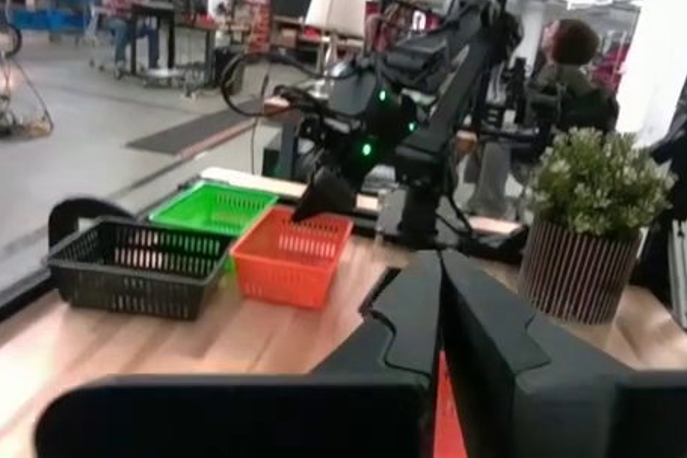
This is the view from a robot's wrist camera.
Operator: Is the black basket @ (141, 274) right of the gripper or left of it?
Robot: left
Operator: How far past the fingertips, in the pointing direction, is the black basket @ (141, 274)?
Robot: 30.7 centimeters
